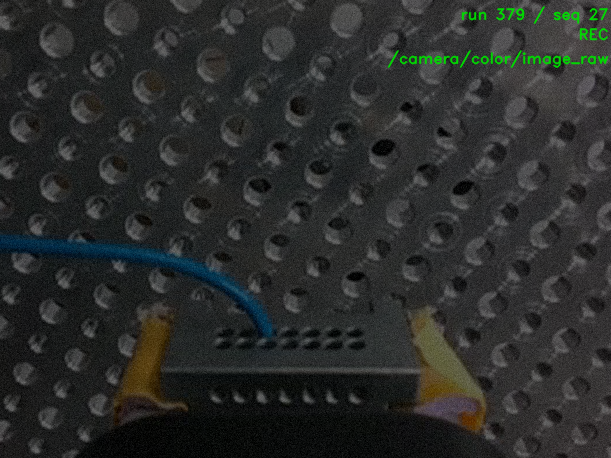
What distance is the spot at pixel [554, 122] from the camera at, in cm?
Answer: Approx. 20.7 cm.
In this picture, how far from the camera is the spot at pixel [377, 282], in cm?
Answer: Approx. 22.8 cm.
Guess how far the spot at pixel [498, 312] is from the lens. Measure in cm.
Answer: Approx. 23.3 cm.
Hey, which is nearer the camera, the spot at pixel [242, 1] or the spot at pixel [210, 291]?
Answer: The spot at pixel [242, 1].
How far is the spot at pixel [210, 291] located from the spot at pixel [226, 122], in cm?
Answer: Approx. 5.9 cm.
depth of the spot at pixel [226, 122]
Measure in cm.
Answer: Approx. 20.7 cm.
